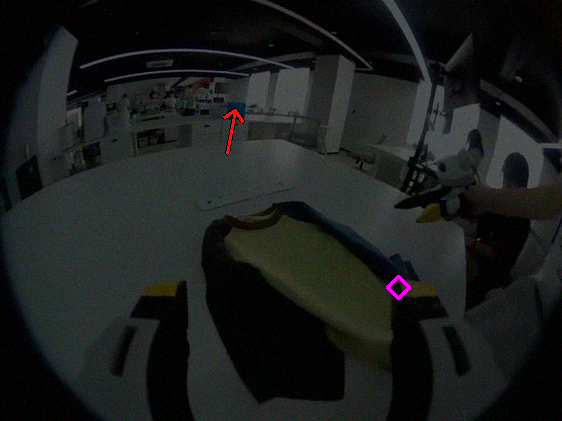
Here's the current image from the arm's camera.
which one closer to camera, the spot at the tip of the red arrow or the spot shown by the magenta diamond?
The spot shown by the magenta diamond is closer.
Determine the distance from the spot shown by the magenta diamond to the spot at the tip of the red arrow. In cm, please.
Just about 270.3 cm.
